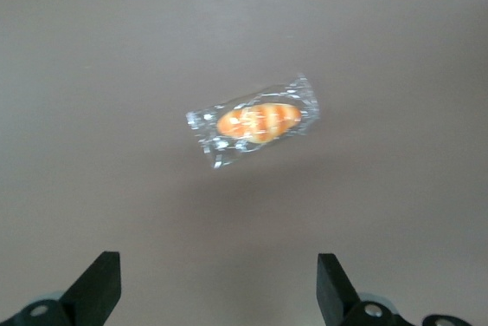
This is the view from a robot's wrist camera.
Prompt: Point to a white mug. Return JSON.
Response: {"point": null}

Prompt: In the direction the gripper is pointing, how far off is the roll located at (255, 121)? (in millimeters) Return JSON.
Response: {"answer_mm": 377}

